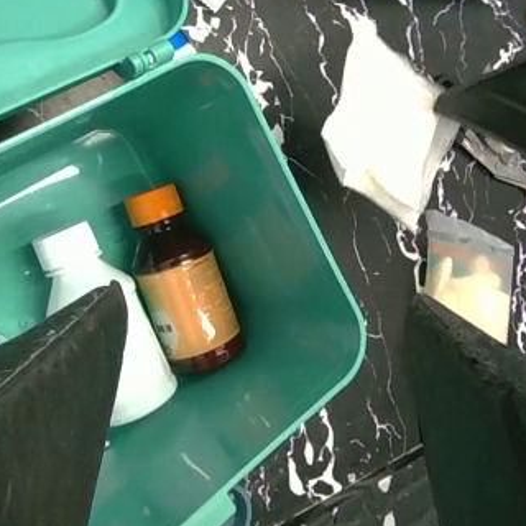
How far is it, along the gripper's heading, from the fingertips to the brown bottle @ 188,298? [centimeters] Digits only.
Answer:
10.2
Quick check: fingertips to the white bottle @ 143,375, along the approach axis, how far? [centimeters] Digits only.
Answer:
6.4
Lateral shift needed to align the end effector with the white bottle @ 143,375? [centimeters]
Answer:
left by 6.0
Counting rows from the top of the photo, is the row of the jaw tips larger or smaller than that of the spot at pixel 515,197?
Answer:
Larger
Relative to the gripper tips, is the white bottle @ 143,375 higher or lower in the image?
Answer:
Lower
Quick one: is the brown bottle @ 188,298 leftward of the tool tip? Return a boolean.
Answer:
True
